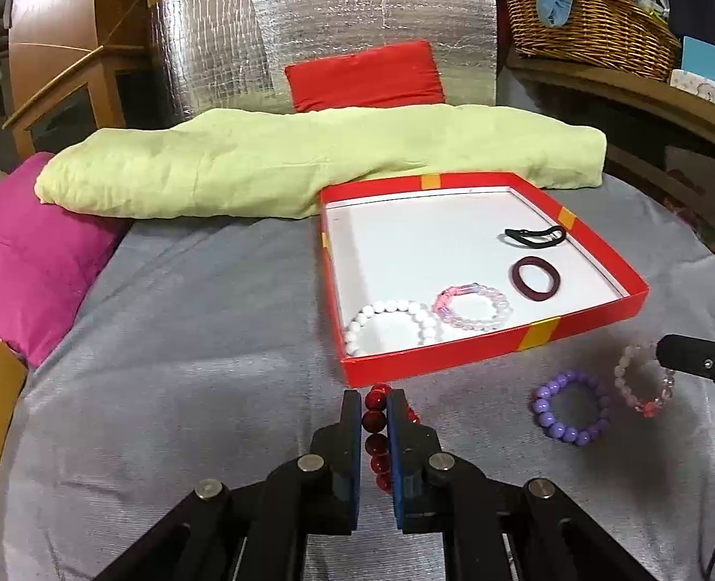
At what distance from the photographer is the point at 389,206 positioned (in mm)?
390

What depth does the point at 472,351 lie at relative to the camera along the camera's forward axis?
19.9cm

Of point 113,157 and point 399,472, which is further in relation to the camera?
point 113,157

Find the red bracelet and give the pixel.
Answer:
[377, 445]

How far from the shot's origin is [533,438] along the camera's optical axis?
0.520ft

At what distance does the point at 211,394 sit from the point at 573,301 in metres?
0.299

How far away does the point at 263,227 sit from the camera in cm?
39.2

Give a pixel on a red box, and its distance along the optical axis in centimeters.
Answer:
(571, 329), 20.6 centimeters

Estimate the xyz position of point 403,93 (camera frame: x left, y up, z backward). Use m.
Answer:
(-0.118, 0.527, -0.753)

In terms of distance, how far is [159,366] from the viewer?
0.234 meters

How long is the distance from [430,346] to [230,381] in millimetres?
143

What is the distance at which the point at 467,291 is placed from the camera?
0.254 m

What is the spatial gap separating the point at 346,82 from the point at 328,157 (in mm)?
559

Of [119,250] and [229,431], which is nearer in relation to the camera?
[229,431]

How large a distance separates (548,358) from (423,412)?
0.102 m

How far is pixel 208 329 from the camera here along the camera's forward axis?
0.262 metres

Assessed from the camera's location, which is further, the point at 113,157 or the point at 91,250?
the point at 91,250

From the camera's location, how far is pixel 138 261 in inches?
14.36

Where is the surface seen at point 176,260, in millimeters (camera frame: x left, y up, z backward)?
(222, 40, -356)
